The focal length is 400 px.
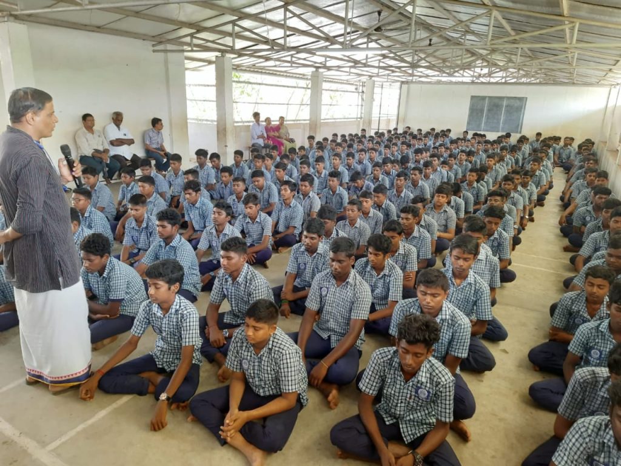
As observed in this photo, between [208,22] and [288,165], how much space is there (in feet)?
11.8

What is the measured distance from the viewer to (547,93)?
1844 centimetres

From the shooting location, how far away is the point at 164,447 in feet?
8.43

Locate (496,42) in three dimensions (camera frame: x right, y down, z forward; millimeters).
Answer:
(3326, -3402, 7223)

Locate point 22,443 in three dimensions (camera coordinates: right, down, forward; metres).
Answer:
(-1.83, 1.34, 2.57)

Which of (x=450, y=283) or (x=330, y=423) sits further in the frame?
(x=450, y=283)

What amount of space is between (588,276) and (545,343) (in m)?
0.71

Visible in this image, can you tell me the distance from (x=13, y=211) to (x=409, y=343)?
2.55 metres

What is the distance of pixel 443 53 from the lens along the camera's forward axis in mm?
14078

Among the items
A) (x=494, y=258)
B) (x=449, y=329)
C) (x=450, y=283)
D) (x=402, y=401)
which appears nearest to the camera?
(x=402, y=401)

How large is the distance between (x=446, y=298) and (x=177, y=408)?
226cm

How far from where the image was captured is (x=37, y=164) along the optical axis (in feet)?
8.07

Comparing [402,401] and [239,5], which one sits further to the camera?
[239,5]

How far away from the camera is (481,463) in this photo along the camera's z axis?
2.53 metres

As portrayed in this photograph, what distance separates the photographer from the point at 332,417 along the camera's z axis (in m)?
2.89

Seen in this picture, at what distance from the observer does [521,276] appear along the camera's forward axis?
5492 mm

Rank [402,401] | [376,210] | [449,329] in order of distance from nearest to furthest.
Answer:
[402,401]
[449,329]
[376,210]

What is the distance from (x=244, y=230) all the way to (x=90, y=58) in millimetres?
5989

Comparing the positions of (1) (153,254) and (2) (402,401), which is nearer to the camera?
(2) (402,401)

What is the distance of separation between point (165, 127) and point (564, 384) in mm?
10113

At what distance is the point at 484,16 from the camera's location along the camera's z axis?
22.0 feet

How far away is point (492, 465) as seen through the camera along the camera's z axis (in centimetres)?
252

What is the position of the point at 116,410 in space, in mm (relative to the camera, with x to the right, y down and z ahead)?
(-1374, 1258, 2871)
